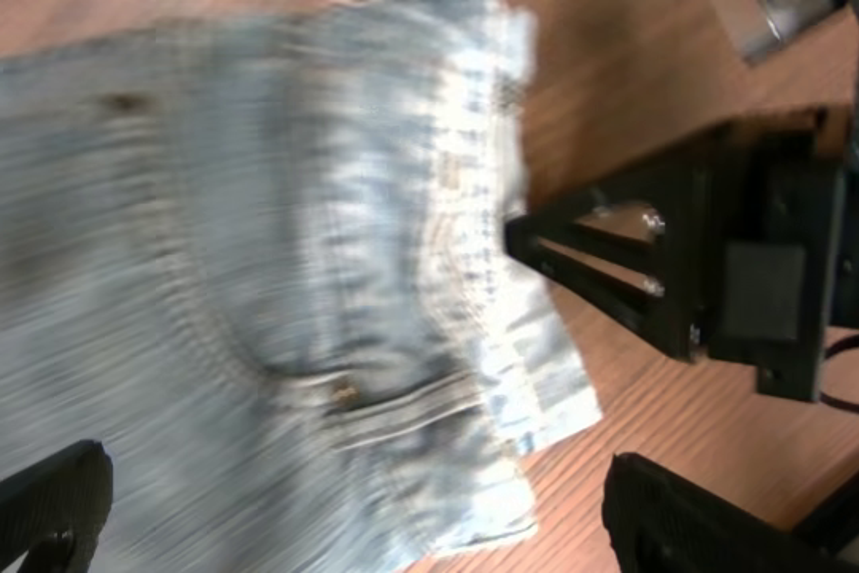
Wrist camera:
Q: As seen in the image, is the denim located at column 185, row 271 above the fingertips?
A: Yes
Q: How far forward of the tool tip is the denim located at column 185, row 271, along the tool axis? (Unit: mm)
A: Roughly 110 mm
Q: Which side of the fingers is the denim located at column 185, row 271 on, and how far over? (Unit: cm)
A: Left by 6.7 cm
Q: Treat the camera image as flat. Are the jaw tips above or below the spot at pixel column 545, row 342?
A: Below
